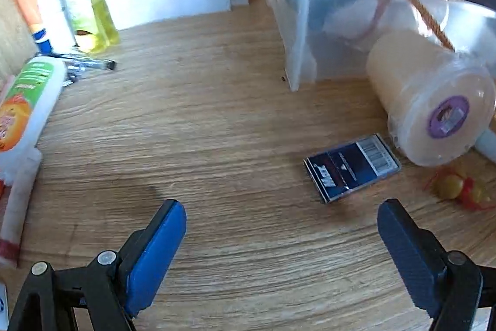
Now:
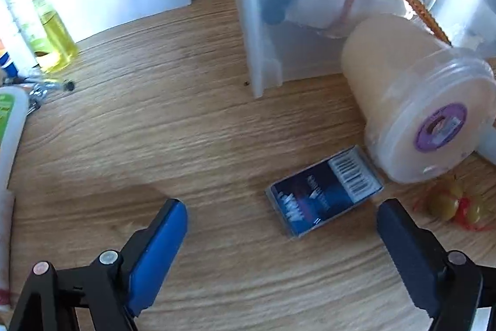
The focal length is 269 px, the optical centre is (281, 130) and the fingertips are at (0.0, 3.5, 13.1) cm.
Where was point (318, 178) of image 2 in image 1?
[346, 156]
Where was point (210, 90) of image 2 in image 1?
[250, 81]
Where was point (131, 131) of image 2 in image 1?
[175, 108]
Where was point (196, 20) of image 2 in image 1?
[235, 24]
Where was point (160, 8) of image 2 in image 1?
[202, 10]
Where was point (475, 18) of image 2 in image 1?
[479, 41]
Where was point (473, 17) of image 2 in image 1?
[477, 41]
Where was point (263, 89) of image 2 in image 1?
[299, 84]
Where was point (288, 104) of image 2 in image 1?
[320, 98]
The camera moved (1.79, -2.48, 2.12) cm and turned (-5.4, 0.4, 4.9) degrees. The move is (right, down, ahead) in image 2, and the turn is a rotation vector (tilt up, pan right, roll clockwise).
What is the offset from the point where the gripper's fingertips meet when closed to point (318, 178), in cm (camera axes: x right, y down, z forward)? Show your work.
Same point in image 1: (346, 156)
Lens distortion: small
Without the rotation = (346, 156) rotated by (5.4, -0.4, -4.9) degrees = (345, 125)
Parallax in y = 125 - 178 = -53 px
Pixels from centre = 125 - 130 = -5 px
Depth = (focal length × move down - pixels from centre × move ahead) / parallax = (269 × (-2.48) - (-5) × 2.12) / (-53) = (-667.12 - (-10.6)) / (-53) = -656.52 / (-53) = 12.4 cm
Right of the camera = (x - centre x) × depth / focal length = (318 - 281) × 12.4 / 269 = 1.7 cm
Down from the camera = (y - centre y) × depth / focal length = (178 - 130) × 12.4 / 269 = 2.2 cm
Offset = (right, down, depth) - fingertips = (1.7, 2.2, 12.4) - (0.0, 3.5, 13.1) = (1.7, -1.3, -0.7) cm
Between the fingers? maybe
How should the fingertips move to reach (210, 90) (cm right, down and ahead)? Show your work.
Same point in image 1: (250, 81)
Lens distortion: small
Without the rotation = (250, 81) rotated by (5.4, -0.4, -4.9) degrees = (242, 57)
Parallax in y = 57 - 90 = -33 px
Pixels from centre = 57 - 130 = -73 px
Depth = (focal length × move down - pixels from centre × move ahead) / parallax = (269 × (-2.48) - (-73) × 2.12) / (-33) = (-667.12 - (-154.76)) / (-33) = -512.36 / (-33) = 15.5 cm
Right of the camera = (x - centre x) × depth / focal length = (210 - 281) × 15.5 / 269 = -4.1 cm
Down from the camera = (y - centre y) × depth / focal length = (90 - 130) × 15.5 / 269 = -2.3 cm
Offset = (right, down, depth) - fingertips = (-4.1, -2.3, 15.5) - (0.0, 3.5, 13.1) = (-4.1, -5.8, 2.4) cm
Between the fingers? no
